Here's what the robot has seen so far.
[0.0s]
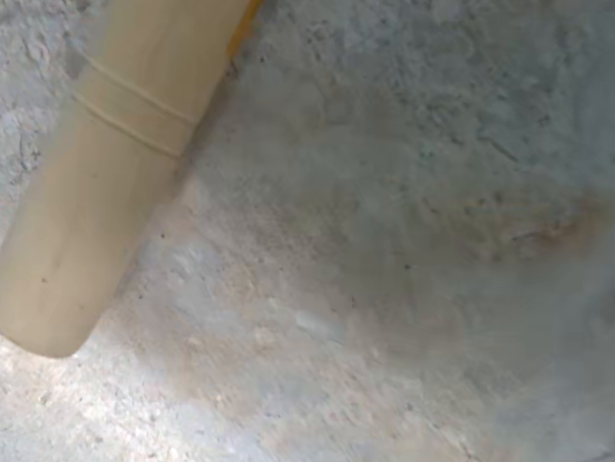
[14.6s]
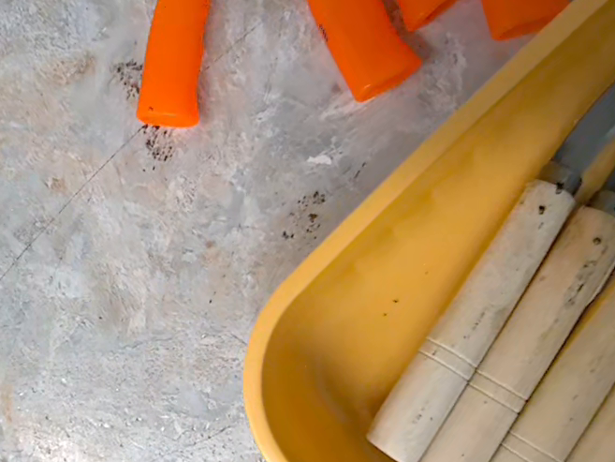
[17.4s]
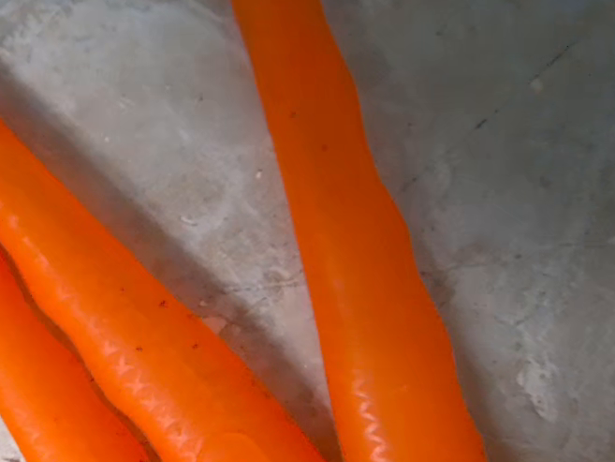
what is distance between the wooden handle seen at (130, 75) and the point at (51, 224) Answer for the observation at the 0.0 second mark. 1.1 in
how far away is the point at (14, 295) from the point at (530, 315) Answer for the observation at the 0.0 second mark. 4.0 in
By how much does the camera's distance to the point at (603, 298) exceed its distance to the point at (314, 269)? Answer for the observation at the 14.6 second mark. 2.0 in
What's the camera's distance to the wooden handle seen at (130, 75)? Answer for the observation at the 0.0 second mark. 4.0 in
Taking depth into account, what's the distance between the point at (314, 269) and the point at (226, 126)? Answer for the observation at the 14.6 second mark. 4.4 in
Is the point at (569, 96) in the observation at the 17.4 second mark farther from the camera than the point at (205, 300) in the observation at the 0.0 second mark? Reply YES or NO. YES
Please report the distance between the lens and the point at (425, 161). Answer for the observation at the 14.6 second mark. 10.2 in
